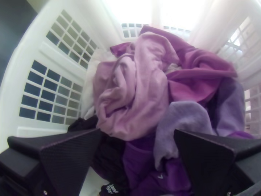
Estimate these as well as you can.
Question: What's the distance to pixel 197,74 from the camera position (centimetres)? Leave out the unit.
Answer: 18.6

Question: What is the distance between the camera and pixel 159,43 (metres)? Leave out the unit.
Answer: 0.241

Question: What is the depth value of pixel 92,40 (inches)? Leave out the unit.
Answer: 11.8

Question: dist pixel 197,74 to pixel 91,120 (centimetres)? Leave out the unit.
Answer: 21.1

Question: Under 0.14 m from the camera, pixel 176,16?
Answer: No

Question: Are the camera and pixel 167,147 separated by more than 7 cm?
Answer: Yes

